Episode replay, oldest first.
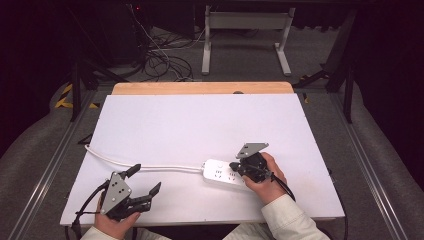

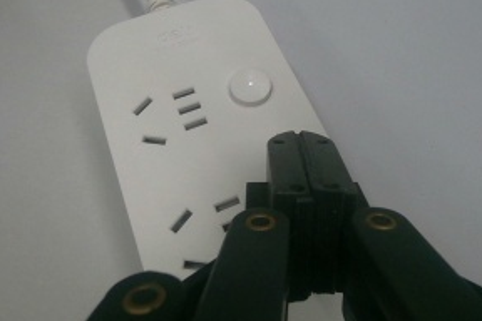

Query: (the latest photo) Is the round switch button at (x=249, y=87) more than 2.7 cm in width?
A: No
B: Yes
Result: A: No
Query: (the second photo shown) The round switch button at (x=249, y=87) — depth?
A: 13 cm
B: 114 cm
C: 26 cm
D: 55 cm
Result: A: 13 cm
